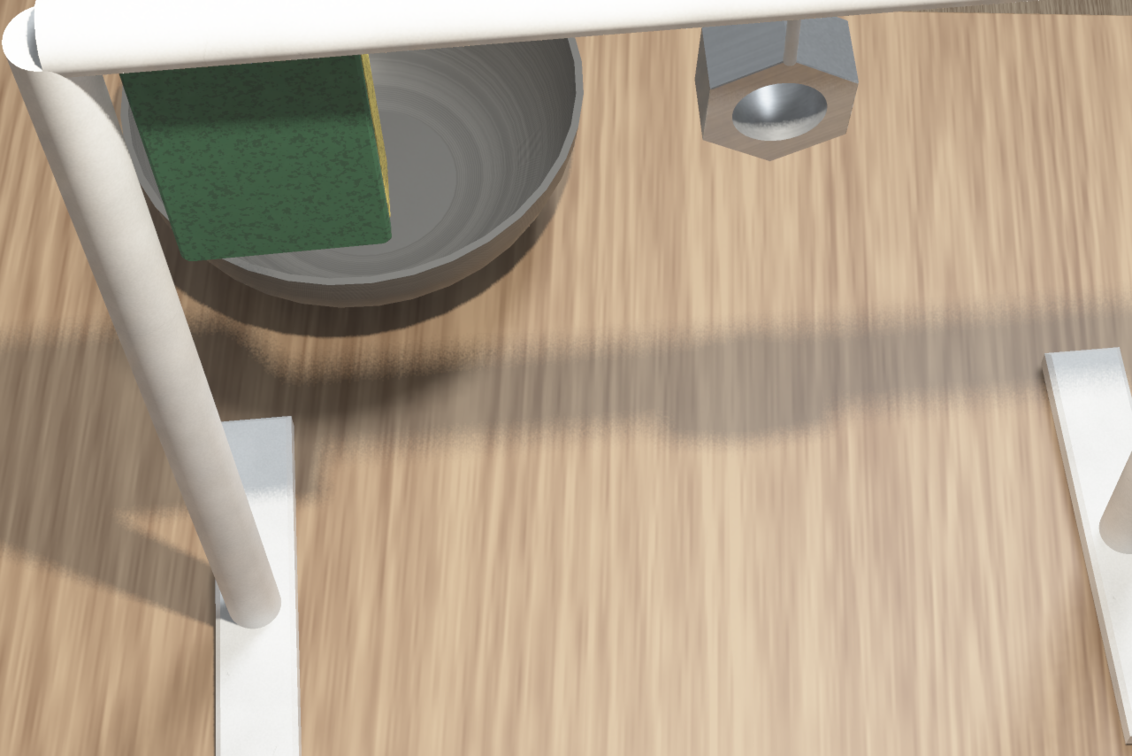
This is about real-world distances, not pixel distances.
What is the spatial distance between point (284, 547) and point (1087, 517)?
1.001 ft

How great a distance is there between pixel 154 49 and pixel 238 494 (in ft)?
0.80

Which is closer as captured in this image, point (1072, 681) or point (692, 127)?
point (1072, 681)

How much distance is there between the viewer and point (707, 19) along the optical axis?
0.51 m

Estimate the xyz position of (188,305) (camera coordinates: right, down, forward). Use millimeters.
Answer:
(-155, -30, 878)

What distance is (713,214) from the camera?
0.90m

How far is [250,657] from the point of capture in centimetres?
78.9

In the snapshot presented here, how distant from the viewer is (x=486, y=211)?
88.6 cm

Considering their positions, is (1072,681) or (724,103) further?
(1072,681)

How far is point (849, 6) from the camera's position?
50.5 cm

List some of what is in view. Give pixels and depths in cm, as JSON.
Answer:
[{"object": "sponge", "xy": [265, 155], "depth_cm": 55.2}]

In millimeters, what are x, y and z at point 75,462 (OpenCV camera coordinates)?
(-194, 33, 844)

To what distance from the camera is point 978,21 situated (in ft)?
3.09

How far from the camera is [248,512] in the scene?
727 millimetres

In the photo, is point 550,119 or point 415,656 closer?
point 415,656

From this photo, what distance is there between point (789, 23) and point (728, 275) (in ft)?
1.18

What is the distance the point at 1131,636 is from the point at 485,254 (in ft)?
0.92

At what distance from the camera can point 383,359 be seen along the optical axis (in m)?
0.86
